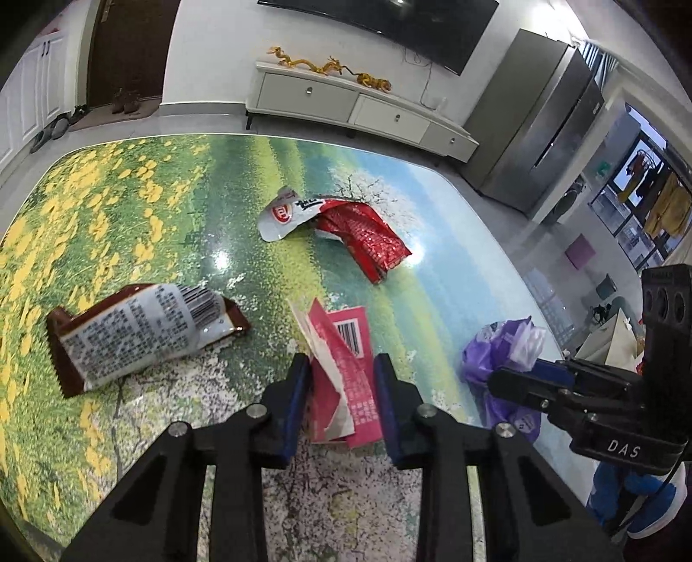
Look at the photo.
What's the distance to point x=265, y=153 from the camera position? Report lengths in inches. ~10.0 inches
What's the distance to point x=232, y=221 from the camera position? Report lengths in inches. ~7.1 inches
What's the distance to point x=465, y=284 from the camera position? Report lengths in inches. ~9.1 inches
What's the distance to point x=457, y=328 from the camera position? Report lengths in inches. ~7.6 inches
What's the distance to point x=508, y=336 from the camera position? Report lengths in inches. ~5.4 inches
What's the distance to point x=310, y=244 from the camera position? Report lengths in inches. ~7.6 inches
